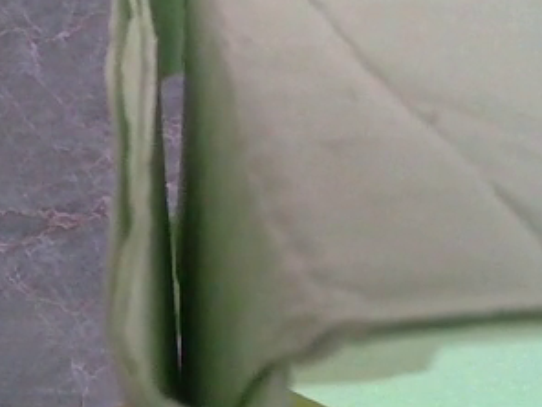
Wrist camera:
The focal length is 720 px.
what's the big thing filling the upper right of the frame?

It's a pale greenish sheet-like item, possibly cloth or paper, but I can't tell exactly what.

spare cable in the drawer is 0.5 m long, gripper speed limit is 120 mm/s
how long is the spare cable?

0.5 m

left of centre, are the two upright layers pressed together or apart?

They're slightly apart, with a narrow gap between them.

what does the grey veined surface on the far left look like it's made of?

marble or similar stone

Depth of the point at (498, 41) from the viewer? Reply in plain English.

Roughly 8.3 cm.

